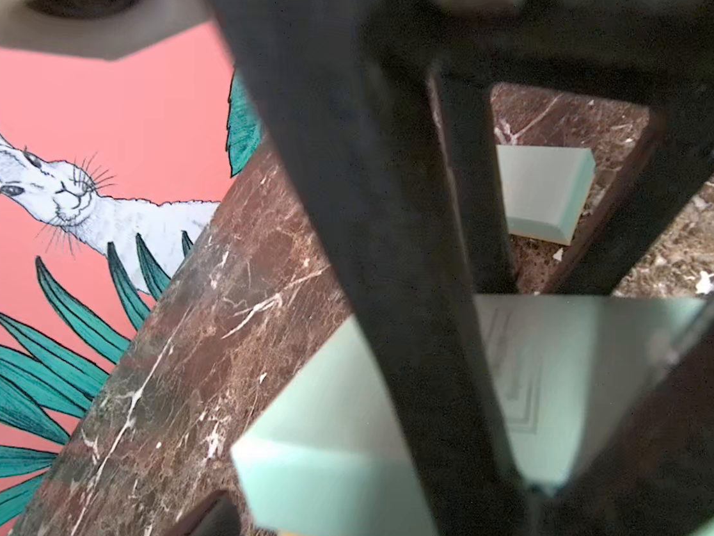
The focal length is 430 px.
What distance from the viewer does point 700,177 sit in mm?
70

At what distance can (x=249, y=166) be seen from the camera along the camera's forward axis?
0.59 meters

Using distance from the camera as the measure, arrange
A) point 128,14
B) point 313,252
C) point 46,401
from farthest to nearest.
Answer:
point 46,401 > point 313,252 > point 128,14

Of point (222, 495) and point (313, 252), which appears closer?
point (222, 495)

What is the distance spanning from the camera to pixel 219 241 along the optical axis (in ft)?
1.81

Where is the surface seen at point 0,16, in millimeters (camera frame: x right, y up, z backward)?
(-52, 35, -76)

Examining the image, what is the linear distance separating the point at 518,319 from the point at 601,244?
0.076ft

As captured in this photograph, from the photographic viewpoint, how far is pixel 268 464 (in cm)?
6.4

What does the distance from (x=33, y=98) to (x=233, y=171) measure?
0.20 m

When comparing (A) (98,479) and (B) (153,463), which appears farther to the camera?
(A) (98,479)

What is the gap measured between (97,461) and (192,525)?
501 millimetres

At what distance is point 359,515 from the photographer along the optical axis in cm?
6.0

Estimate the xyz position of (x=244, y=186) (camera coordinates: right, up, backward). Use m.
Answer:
(-0.132, 0.095, -0.572)

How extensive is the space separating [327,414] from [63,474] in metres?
0.60

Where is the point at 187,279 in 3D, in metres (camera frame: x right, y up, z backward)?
(-0.192, -0.013, -0.560)

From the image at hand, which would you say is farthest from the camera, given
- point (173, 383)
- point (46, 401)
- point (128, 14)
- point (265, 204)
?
point (46, 401)

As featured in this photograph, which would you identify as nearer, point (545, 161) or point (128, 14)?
point (128, 14)

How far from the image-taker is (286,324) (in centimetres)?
39.8

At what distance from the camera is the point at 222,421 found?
40.1cm

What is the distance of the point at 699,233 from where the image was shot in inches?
7.74

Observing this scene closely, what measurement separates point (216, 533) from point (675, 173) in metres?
0.11

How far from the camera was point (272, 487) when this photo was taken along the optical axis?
0.215 feet

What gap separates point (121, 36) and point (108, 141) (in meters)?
0.52
